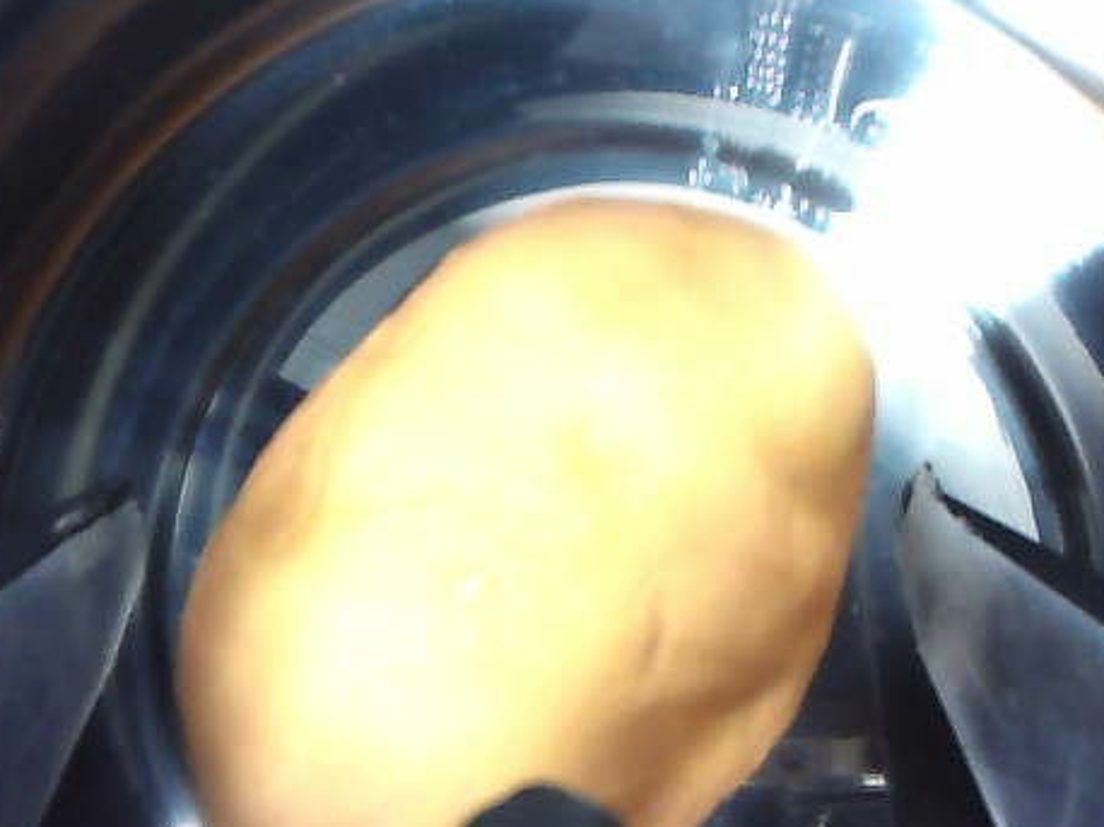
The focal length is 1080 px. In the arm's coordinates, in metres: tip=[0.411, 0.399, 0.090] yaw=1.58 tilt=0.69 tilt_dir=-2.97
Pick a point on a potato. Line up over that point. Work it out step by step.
Potato: pixel (538, 519)
Going straight down, the gripper lands at: (522, 507)
Error right in the image: about 0.007 m
Error up in the image: about -0.006 m
Image right, in the arm's axes = (cos(yaw), sin(yaw)) = (cos(1.58), sin(1.58)) = (-0.009, 1.000)
Image up, in the arm's axes = (-sin(yaw), cos(yaw)) = (-1.000, -0.009)
Move = error right * image right + error up * image up = 0.007 * (-0.009, 1.000) + (-0.006) * (-1.000, -0.009) = (0.006, 0.007) m
Goal = tip + move = (0.411, 0.399) + (0.006, 0.007) = (0.417, 0.406) m
Distance to move = sqrt(0.006^2 + 0.007^2) = 0.009 m
Lined up already (within 0.02 m)? 0.009 < 0.02, so yes
